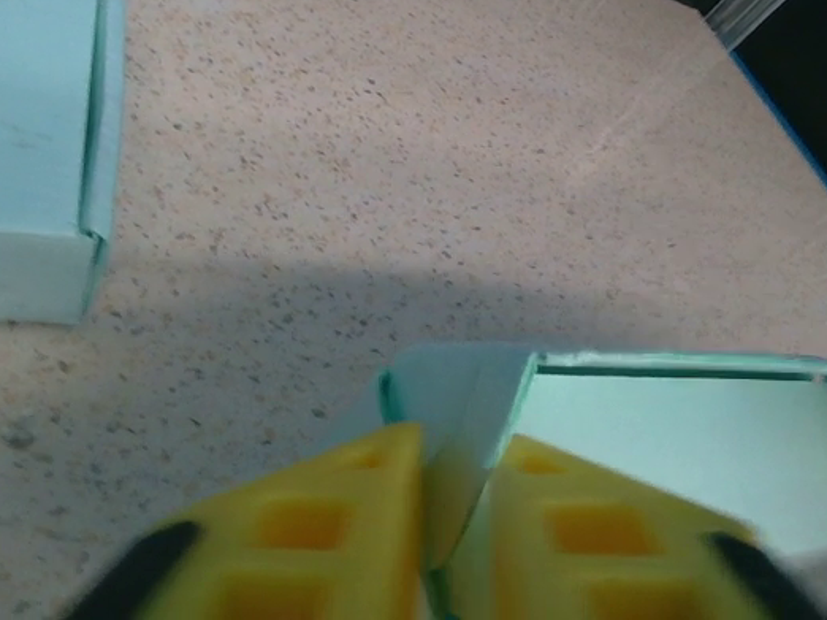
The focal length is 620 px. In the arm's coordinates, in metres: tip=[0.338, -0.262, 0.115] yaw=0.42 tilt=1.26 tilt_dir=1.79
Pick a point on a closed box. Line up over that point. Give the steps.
Closed box: at (10, 145)
Spot straight below the gripper: (453, 465)
Error right in the picture ≈ -0.093 m
Error up in the picture ≈ 0.083 m
Picture right, in the arm's axes = (cos(yaw), sin(yaw)) = (cos(0.42), sin(0.42)) = (0.913, 0.408)
Picture up, in the arm's axes = (-sin(yaw), cos(yaw)) = (-0.408, 0.913)
Move = error right * picture right + error up * picture up = -0.093 * (0.913, 0.408) + 0.083 * (-0.408, 0.913) = (-0.119, 0.038) m
Goal = tip + move = (0.338, -0.262) + (-0.119, 0.038) = (0.219, -0.224) m
Length of the move = sqrt((-0.119)^2 + 0.038^2) = 0.125 m
Lined up before moving (within 0.02 m)? 0.125 >= 0.02, so no
